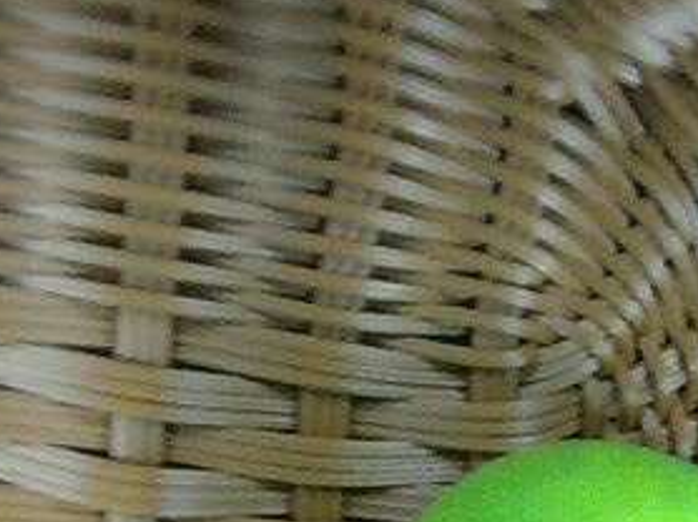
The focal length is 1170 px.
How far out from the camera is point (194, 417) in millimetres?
198

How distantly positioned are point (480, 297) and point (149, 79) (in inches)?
2.53

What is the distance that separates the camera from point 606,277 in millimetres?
206

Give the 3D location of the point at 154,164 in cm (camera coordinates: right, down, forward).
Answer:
(-3.0, -1.5, 19.2)

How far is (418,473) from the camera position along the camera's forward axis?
8.08 inches

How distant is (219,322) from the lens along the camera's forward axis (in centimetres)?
19.8

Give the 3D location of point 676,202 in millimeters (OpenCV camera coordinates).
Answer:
(59, -11, 207)

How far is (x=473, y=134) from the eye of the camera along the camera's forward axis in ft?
0.651

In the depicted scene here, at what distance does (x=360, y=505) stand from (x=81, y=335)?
0.056m

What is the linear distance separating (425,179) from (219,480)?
0.204ft

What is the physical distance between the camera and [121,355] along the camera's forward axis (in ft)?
0.645

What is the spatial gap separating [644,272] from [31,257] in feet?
0.340

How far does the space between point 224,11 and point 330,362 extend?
5.9 centimetres

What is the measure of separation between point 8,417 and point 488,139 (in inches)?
3.59

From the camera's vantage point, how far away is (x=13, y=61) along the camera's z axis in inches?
7.42

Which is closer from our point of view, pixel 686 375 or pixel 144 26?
pixel 144 26

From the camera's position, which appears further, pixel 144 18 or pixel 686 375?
pixel 686 375

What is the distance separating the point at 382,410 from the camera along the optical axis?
0.670 feet

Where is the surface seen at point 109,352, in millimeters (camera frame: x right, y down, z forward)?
(-39, 15, 199)

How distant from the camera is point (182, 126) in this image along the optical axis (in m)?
0.192
